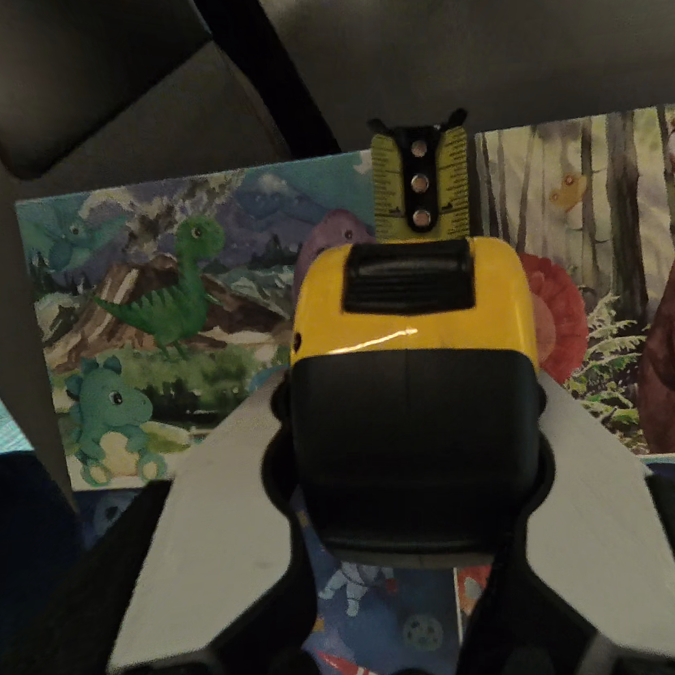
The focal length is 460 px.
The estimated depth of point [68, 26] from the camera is 203mm.
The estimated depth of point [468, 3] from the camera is 166mm.
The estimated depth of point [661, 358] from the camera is 136mm.
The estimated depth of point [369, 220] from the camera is 163mm.
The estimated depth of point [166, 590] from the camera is 69mm.
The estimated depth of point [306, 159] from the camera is 172mm.
